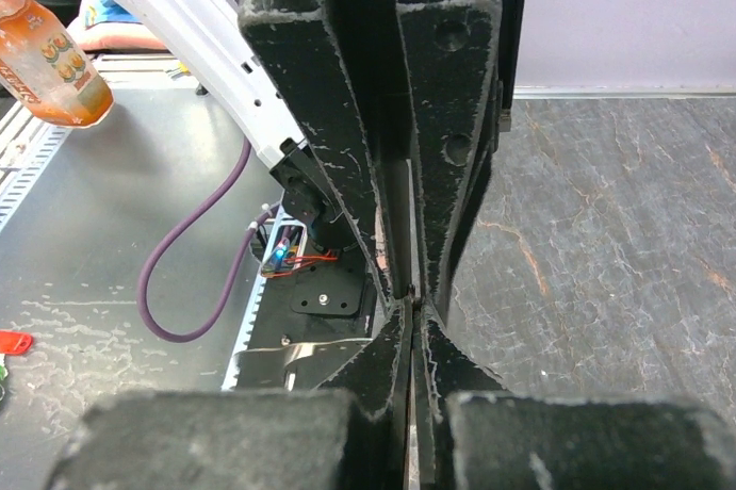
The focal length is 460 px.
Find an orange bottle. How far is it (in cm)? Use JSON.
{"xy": [20, 42], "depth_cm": 52.6}
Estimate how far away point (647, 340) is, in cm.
41.7
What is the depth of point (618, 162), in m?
0.53
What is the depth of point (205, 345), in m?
0.45
